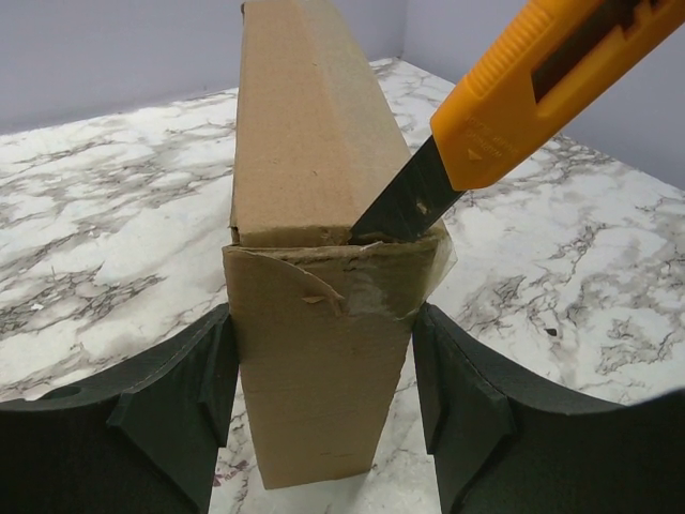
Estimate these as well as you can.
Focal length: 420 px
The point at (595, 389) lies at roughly 0.294 m from the camera.
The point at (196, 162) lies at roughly 0.474 m from the camera.
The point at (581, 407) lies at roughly 0.061 m from the camera.
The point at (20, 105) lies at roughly 0.497 m from the camera.
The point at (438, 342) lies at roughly 0.109 m from the camera.
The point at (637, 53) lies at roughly 0.073 m from the camera.
